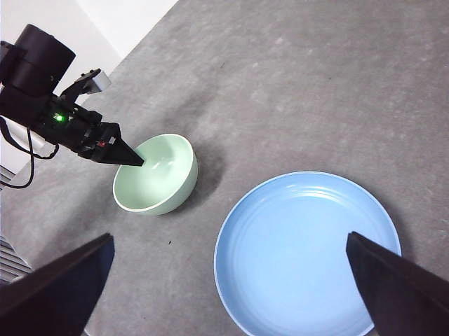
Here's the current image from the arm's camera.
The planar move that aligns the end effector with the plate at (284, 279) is 6 cm right and 17 cm down.
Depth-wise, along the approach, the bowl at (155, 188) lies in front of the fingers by 36 cm.
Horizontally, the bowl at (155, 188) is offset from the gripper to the left.
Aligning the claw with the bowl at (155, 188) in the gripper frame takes 12 cm left and 14 cm down.
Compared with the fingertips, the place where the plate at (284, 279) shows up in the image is lower.
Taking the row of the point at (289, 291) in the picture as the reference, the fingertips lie above it.
